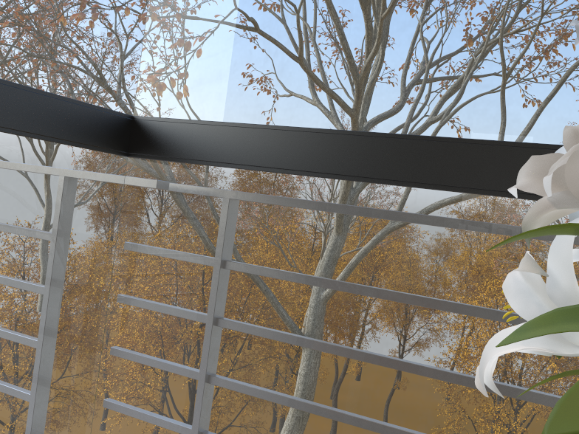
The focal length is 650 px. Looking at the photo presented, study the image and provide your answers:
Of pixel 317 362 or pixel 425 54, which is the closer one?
pixel 317 362

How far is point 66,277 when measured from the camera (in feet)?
160

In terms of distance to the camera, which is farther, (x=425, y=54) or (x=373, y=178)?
(x=425, y=54)

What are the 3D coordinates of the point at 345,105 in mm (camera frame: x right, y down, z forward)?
(1067, -2109, 12322)

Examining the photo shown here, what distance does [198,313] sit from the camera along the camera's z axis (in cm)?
611

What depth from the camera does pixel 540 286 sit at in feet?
2.03

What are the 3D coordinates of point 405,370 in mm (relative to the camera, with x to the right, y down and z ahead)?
(939, 1237, 5240)

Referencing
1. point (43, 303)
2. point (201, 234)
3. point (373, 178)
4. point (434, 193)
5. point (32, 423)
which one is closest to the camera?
point (373, 178)

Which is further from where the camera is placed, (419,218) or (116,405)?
(116,405)

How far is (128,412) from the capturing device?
19.7 feet

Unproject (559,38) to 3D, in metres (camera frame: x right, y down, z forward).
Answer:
(5.32, -3.53, 12.69)

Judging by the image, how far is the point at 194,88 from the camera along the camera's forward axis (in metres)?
3.98

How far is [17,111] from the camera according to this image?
1.24 meters

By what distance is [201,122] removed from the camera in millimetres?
1404

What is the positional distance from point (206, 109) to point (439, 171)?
306 cm

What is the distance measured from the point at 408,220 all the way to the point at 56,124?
4208 millimetres

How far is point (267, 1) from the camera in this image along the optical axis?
12.9 ft

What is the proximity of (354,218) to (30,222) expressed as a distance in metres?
39.0

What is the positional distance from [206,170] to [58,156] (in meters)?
10.2

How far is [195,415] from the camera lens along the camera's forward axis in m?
5.88

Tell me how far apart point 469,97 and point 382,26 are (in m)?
9.35

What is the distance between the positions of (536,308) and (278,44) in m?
11.4

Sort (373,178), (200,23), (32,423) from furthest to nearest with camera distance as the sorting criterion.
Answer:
(32,423) > (200,23) > (373,178)
